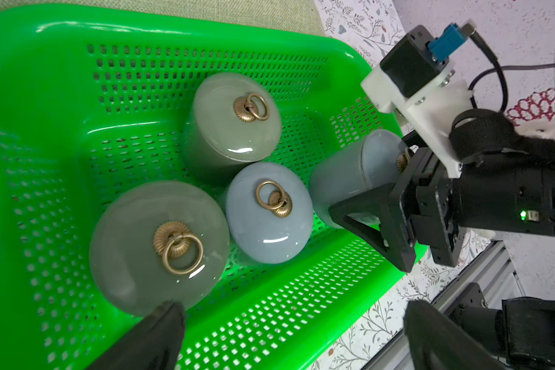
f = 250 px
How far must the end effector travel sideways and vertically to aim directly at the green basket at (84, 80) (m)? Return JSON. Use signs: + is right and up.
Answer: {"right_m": -0.164, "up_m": 0.063}
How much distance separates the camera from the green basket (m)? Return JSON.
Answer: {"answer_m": 0.187}
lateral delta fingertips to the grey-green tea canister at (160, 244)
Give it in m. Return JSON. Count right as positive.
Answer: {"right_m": -0.082}
